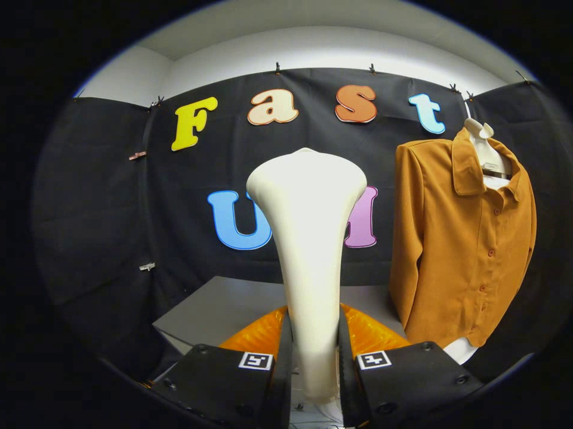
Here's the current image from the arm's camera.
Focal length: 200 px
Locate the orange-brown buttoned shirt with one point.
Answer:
(461, 238)
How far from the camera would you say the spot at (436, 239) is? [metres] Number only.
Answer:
0.262
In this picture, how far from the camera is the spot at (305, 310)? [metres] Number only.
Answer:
0.105
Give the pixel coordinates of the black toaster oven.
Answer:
no black toaster oven in this image
